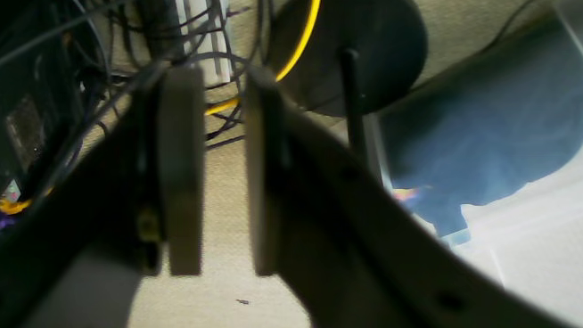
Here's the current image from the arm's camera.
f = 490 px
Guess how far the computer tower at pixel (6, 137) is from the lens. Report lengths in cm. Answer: About 48.7cm
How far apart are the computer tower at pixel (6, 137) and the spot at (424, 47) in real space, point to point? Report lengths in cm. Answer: About 53.7cm
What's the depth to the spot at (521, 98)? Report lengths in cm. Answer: About 62.5cm
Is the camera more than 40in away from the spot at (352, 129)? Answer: No
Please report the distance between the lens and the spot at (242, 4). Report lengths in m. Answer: About 0.651m
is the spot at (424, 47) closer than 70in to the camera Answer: Yes
